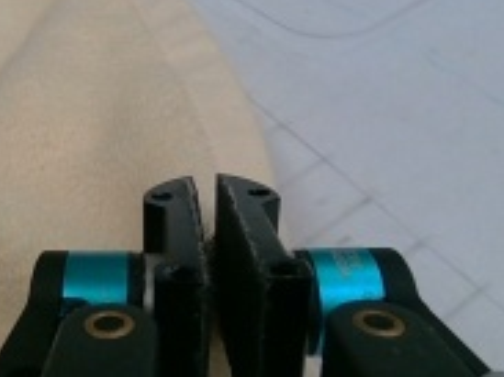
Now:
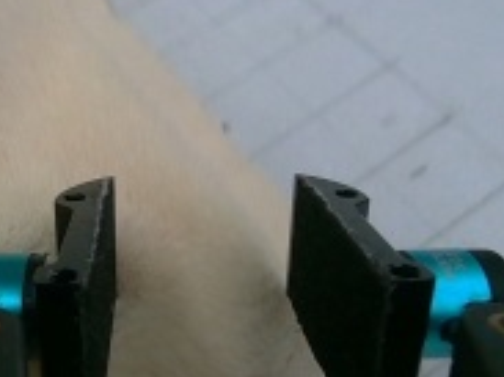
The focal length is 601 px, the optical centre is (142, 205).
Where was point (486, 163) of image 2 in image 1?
[396, 234]
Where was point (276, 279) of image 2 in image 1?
hidden
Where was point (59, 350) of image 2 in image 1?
on the gripper
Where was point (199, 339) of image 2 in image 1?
hidden
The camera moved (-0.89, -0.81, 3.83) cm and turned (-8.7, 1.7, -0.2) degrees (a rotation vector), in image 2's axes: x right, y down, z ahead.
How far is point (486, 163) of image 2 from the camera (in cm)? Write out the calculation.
Same point in image 1: (396, 234)
Lens distortion: small
Corrected for the turn = (396, 234) rotated by (8.7, -1.7, 0.2) degrees = (376, 144)
Parallax in x = 376 - 486 = -110 px
Pixels from centre = 376 - 142 = 234 px
Depth = (focal length × move right - pixels from centre × move ahead) / parallax = (601 × (-0.89) - 234 × 3.83) / (-110) = (-534.89 - 896.22) / (-110) = -1431.11 / (-110) = 13.0 cm
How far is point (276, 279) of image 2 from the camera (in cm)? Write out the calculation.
Same point in image 1: hidden, so can't triangulate
Depth ≈ 10.2 cm
